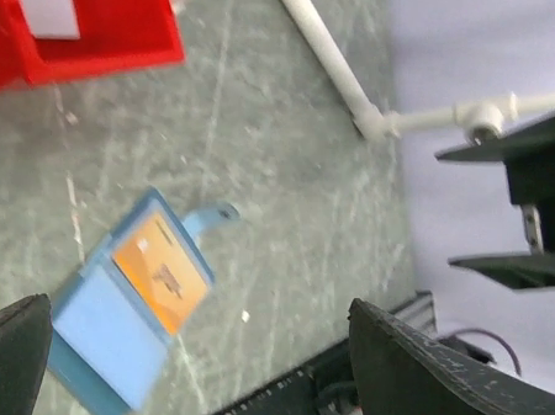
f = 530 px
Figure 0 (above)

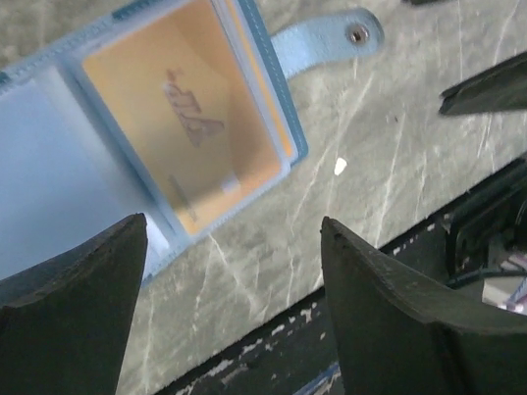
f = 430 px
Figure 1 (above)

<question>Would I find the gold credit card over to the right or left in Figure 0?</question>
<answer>left</answer>
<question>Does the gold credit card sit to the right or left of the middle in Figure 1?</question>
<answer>left</answer>
